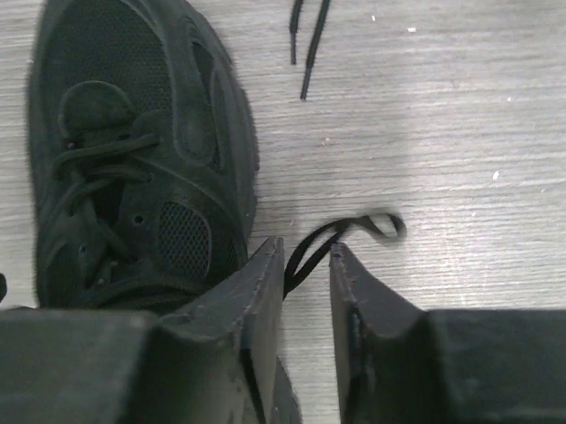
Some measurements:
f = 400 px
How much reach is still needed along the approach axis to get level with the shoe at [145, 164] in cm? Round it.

2

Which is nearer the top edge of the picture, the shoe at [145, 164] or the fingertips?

the shoe at [145, 164]

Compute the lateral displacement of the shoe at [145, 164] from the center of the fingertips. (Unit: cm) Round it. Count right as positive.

-6

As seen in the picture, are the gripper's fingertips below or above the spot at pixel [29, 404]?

above

